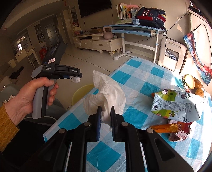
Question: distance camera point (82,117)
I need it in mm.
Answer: 192

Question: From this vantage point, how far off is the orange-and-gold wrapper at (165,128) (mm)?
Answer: 121

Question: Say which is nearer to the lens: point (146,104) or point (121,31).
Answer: point (146,104)

